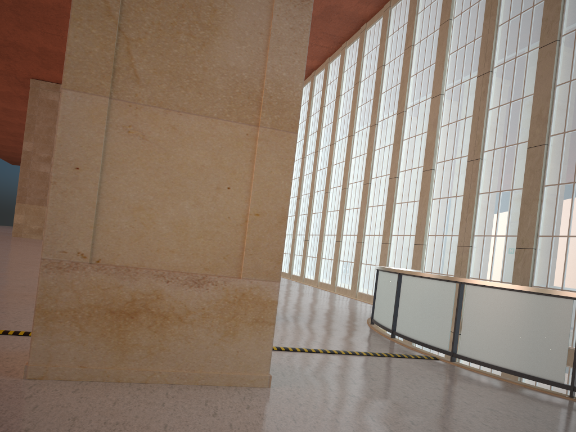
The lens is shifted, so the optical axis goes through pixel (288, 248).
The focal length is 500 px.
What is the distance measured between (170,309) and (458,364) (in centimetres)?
633

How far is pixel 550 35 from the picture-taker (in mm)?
16876

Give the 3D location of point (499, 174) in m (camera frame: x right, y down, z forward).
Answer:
(7.97, -2.81, 18.78)

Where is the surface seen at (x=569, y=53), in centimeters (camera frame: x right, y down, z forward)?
(917, -637, 1622)

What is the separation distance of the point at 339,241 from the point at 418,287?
20939 millimetres

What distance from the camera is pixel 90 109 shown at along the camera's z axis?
6108 millimetres

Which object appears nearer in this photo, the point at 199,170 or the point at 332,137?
the point at 199,170

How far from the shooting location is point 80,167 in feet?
20.0

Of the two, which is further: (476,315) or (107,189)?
(476,315)

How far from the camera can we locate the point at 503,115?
19.0 m

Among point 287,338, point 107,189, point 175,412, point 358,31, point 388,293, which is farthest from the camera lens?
point 358,31

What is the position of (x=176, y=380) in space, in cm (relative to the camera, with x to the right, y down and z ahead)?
(-145, 171, 647)

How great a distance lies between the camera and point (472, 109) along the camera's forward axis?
20.8m

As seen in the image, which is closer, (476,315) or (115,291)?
(115,291)

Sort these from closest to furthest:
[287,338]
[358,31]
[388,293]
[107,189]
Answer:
[107,189] < [287,338] < [388,293] < [358,31]

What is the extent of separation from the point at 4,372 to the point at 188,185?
323 cm

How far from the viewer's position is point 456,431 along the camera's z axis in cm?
592

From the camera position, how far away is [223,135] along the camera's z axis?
6.61 m

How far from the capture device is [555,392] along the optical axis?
8.56 m

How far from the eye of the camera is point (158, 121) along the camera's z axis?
6.37 m

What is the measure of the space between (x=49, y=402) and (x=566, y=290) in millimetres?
14860

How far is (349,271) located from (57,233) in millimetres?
25701

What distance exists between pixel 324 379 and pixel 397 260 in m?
18.4
